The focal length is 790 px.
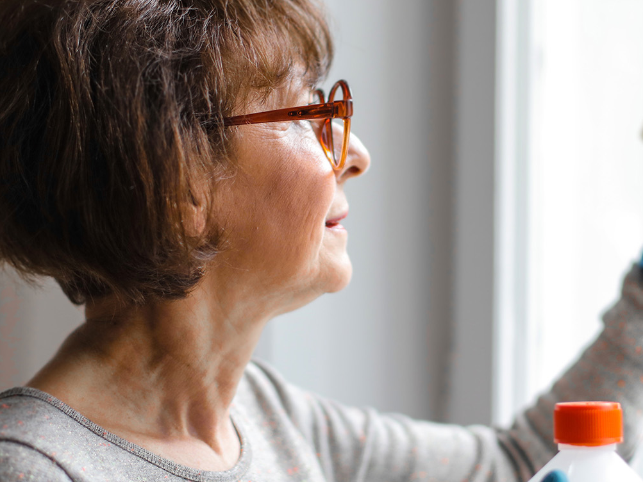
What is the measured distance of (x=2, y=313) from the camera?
125 centimetres

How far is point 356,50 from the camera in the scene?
117 centimetres

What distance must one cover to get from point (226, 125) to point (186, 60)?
0.06 metres

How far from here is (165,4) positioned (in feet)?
2.22

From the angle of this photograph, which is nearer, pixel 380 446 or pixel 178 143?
pixel 178 143

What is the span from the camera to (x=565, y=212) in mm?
1048

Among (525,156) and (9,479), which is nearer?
(9,479)

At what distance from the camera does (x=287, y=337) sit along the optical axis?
114 centimetres

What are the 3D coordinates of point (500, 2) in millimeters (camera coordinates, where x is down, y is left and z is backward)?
(-338, -253, -1104)

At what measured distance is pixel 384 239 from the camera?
3.88ft

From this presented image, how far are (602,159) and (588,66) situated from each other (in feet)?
0.41

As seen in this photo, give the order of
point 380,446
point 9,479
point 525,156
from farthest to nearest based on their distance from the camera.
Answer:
point 525,156
point 380,446
point 9,479

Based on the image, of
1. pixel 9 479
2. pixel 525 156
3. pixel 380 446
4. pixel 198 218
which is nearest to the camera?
pixel 9 479

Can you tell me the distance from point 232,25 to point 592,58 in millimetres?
538

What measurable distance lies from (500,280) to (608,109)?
0.91ft

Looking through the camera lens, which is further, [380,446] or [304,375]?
[304,375]

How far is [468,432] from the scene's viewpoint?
915 mm

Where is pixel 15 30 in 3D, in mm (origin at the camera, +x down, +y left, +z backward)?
(-175, 254, -673)

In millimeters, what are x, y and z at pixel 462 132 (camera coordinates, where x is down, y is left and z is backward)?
(-163, -212, -1177)

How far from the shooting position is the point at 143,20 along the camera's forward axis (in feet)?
2.16

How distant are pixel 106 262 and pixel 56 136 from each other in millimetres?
110

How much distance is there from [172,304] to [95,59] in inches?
8.7

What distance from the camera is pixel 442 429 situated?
92 centimetres
